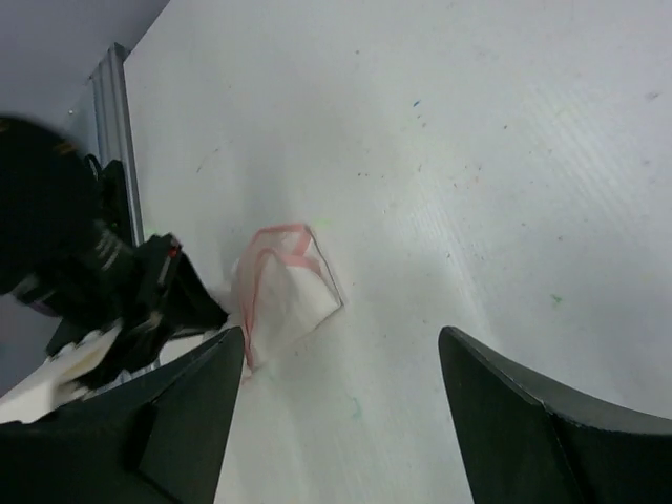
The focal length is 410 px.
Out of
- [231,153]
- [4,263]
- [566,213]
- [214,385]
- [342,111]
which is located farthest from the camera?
[231,153]

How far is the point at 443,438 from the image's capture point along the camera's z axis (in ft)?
0.800

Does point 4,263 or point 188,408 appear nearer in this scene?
point 188,408

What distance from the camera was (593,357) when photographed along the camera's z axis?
0.205 meters

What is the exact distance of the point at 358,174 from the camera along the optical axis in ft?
1.006

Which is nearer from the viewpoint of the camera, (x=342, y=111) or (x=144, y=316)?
(x=144, y=316)

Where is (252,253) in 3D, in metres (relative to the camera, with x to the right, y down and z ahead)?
(-0.081, -0.005, 0.365)

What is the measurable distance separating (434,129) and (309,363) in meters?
0.190

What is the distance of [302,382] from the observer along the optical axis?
31.4cm

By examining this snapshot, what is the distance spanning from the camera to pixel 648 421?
67 millimetres

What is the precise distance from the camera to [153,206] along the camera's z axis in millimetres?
480

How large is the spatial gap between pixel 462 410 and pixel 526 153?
0.173 meters

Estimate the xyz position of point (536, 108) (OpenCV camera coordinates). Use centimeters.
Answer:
(11.1, -8.7, 23.6)

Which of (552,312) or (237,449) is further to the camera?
(237,449)

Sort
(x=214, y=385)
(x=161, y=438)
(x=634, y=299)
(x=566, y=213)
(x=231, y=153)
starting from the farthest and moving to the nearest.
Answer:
1. (x=231, y=153)
2. (x=566, y=213)
3. (x=634, y=299)
4. (x=214, y=385)
5. (x=161, y=438)

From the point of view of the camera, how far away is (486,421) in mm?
100

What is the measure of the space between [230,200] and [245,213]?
0.092 ft

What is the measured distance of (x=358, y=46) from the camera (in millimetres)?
322

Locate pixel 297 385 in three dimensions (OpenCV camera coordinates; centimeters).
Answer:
(-3.6, 9.7, 31.6)

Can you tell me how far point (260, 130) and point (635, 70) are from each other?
28.5 centimetres

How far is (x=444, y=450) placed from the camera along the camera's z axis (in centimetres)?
24.3

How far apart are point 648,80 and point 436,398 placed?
205 mm

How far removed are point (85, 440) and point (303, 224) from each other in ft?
0.929
